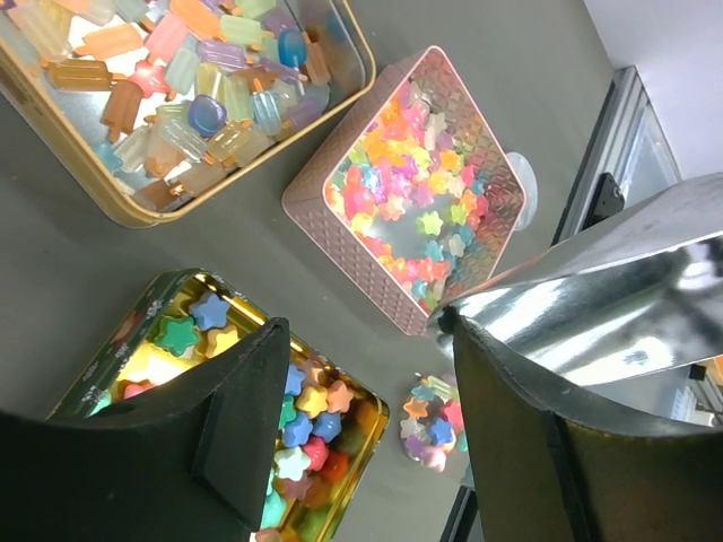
Align with the pink tin seen at (418, 215): left or right? Answer: right
Robot, how far forward along the tool axis is the pink tin seen at (418, 215) from your fingertips? Round it. Say it as you would aloud. Answer: twenty centimetres
